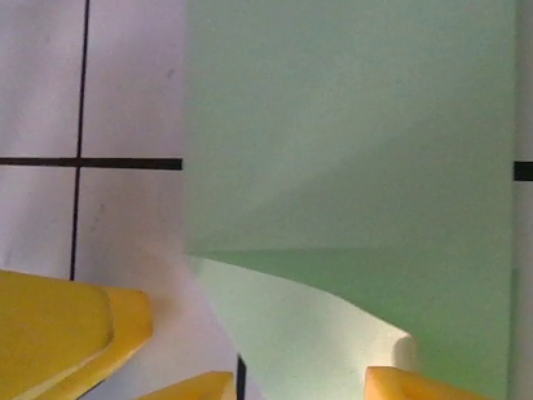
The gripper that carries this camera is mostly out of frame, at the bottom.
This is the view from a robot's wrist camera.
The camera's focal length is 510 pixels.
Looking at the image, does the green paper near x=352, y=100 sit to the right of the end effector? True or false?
True.
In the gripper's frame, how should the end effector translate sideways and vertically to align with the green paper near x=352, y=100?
It's 1 cm right and 4 cm up.
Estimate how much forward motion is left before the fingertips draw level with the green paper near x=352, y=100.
About 6 cm along the axis.
